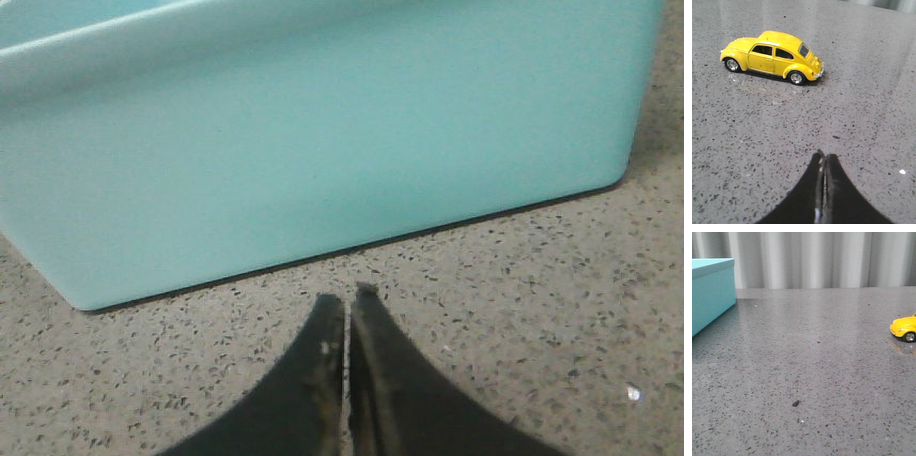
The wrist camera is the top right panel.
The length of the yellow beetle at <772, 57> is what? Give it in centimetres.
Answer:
10.5
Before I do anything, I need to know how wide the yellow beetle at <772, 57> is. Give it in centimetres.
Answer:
4.6
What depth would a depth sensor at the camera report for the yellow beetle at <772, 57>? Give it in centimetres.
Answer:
23.2
